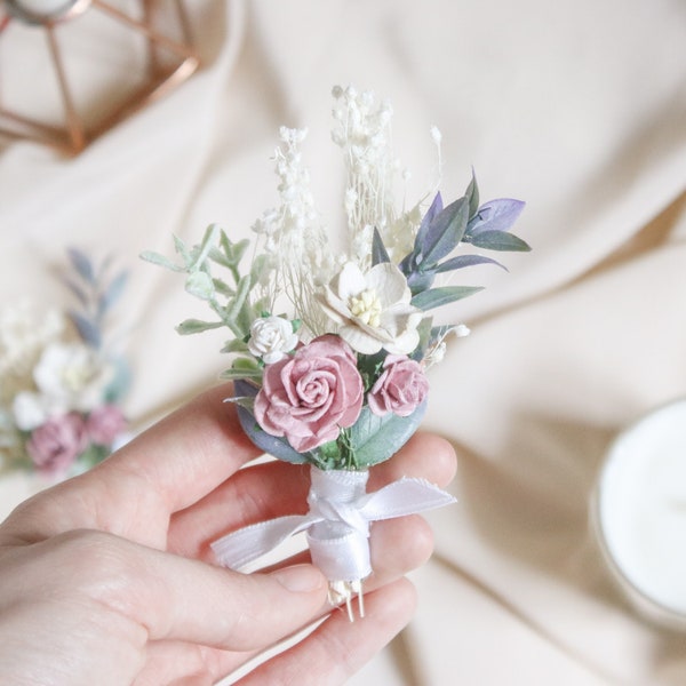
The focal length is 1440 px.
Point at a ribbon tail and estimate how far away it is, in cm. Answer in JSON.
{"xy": [257, 540], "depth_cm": 38.7}
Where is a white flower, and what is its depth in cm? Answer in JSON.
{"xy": [373, 309], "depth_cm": 33.8}
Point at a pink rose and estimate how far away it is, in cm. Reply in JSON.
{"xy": [311, 393], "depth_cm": 33.8}
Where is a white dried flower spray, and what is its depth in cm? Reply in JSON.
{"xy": [294, 234], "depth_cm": 35.7}
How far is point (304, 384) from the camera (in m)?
0.338
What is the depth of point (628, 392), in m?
0.466
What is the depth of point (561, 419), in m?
0.470
